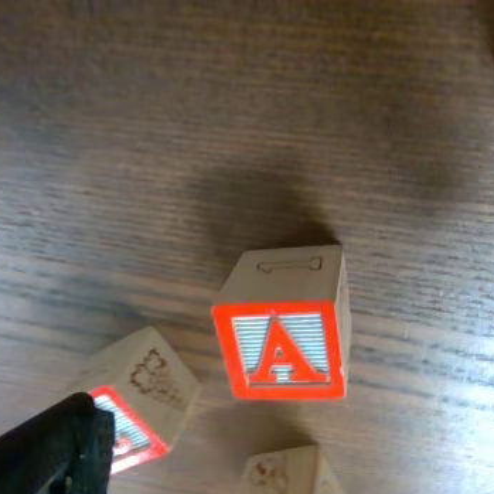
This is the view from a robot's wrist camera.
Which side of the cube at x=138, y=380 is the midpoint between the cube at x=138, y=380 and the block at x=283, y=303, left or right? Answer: right
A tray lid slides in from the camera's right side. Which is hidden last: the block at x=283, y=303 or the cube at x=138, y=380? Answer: the cube
